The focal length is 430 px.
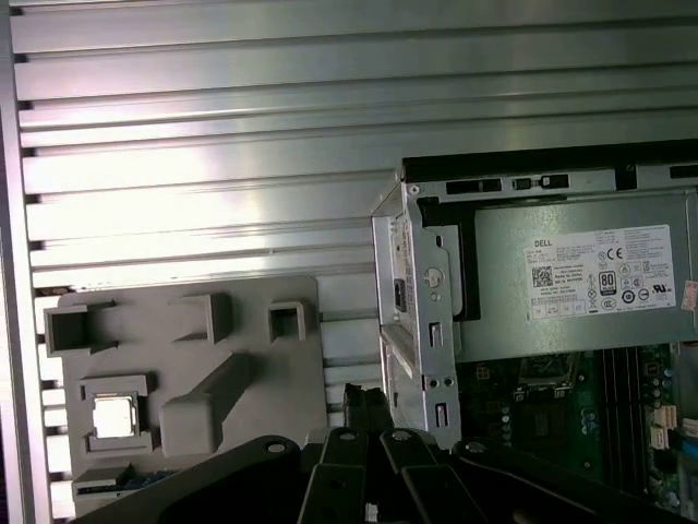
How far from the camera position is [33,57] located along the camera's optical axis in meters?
0.37

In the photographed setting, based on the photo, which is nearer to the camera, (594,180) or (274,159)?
(594,180)

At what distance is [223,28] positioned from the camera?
367 millimetres

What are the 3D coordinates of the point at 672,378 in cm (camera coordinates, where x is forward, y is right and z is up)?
(36.5, 27.8, -9.2)

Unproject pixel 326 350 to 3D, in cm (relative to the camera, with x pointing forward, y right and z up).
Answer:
(37.2, -1.7, -6.9)

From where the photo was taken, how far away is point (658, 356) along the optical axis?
14.39 inches

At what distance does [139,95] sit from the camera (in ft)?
1.20

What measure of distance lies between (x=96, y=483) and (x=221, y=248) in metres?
0.21

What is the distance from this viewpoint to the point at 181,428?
0.740 feet

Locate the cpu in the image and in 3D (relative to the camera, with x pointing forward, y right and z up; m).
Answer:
(113, 415), at (0.350, -0.190, -0.118)

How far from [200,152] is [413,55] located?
0.20m

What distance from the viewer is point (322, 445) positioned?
11.4cm

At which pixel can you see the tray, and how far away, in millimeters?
(252, 329), 366 millimeters

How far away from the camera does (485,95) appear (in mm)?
372

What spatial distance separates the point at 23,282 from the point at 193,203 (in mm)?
160

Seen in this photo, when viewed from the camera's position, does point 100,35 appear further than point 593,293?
Yes

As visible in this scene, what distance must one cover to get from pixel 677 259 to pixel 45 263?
454mm

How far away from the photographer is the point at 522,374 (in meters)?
0.36

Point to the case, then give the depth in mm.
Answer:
[424, 317], 202 mm

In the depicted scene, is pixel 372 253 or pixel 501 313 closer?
pixel 501 313
